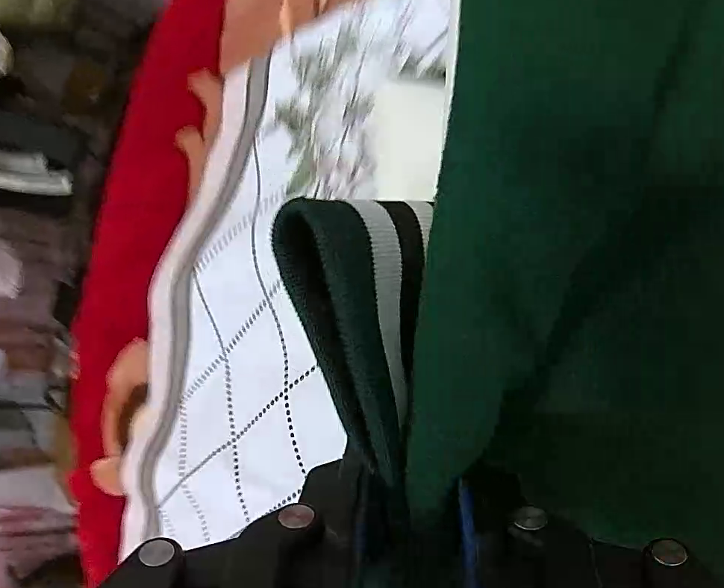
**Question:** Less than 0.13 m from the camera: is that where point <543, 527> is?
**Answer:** yes

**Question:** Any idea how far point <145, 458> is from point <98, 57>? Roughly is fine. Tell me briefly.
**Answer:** A string stretched from point <145, 458> to point <98, 57> would measure 1.68 m.

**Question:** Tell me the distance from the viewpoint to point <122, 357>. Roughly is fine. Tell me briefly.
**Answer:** In camera coordinates, point <122, 357> has a depth of 0.36 m.

